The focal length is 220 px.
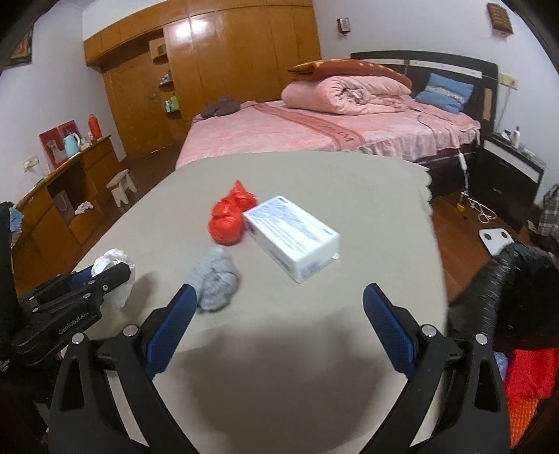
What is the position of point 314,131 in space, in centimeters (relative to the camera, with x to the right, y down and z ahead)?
(14.2, -40.3, 80.9)

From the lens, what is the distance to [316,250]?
0.196 m

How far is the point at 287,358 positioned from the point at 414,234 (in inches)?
8.11

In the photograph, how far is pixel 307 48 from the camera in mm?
2446

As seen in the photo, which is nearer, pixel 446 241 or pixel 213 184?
pixel 213 184

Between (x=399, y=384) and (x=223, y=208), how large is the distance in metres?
0.255

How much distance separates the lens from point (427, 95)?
110.8cm

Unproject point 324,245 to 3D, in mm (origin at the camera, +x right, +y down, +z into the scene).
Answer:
(41, 16, 199)

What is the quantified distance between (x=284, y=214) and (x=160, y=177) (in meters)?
2.323

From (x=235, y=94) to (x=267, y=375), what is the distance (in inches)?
131.55

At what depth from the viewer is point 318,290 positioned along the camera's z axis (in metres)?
0.195

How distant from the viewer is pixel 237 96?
2.688 metres

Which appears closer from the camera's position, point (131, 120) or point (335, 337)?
point (335, 337)

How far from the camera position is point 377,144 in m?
0.765

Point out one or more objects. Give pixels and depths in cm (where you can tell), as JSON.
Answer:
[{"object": "pink bed", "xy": [314, 136], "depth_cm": 76.3}, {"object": "red plastic bag ball", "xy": [228, 218], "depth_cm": 24.3}, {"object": "black nightstand", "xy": [513, 178]}, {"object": "black trash bag", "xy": [506, 279]}, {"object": "white-and-blue box", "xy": [293, 237], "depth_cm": 21.1}, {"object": "crumpled grey cloth wad", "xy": [214, 283], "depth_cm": 17.5}]

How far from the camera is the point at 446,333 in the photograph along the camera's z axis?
0.425ft

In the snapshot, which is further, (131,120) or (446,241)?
(131,120)

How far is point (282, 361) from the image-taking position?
0.147 meters
